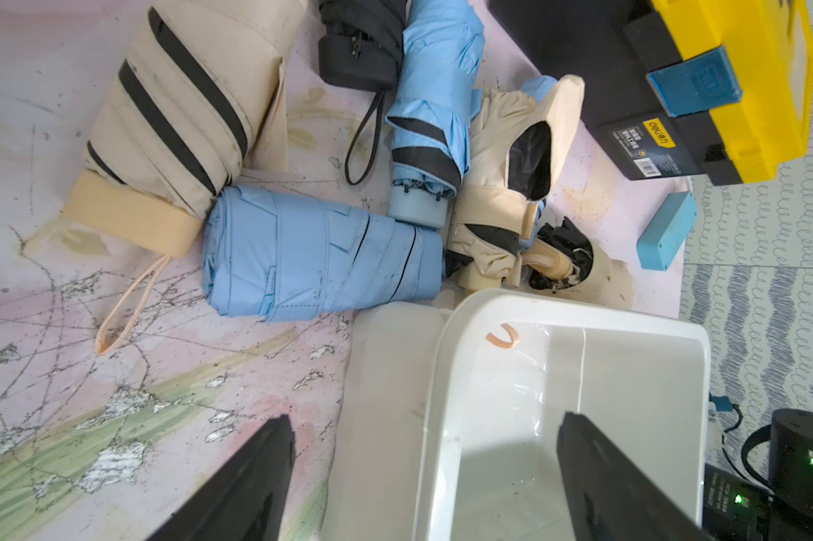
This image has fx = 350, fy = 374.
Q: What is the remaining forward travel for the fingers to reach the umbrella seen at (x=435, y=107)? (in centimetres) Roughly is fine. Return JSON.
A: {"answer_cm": 20}
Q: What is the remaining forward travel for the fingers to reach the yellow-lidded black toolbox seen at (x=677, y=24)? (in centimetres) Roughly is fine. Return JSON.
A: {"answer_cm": 26}
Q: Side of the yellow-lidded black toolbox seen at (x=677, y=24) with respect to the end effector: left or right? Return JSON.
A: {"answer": "right"}
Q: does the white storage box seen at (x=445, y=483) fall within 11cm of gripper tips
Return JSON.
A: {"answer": true}
